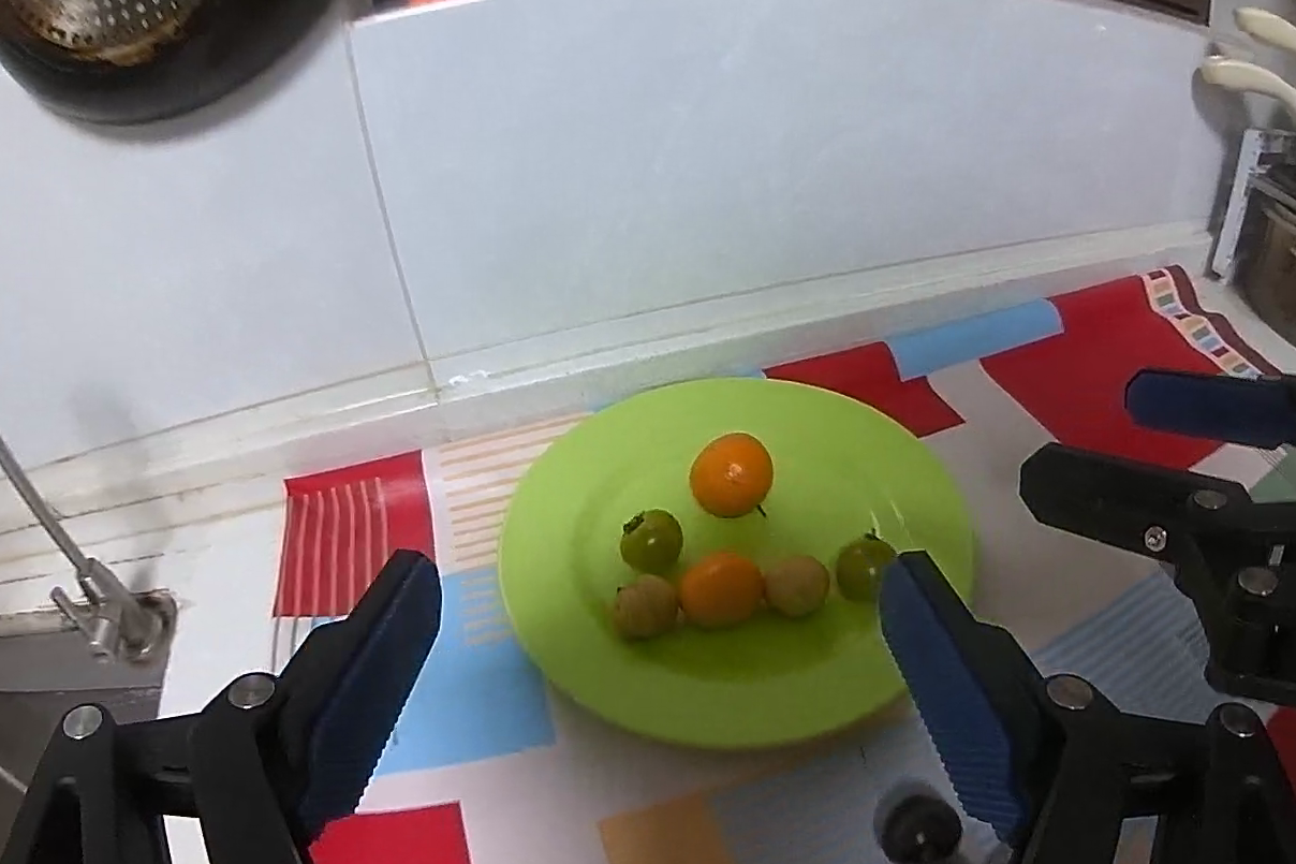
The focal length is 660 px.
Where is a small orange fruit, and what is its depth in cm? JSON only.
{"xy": [723, 586], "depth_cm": 25.3}
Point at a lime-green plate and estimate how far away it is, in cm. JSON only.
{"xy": [771, 678], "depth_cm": 23.7}
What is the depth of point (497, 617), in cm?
27.9
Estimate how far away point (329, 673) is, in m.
0.074
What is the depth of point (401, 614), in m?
0.093
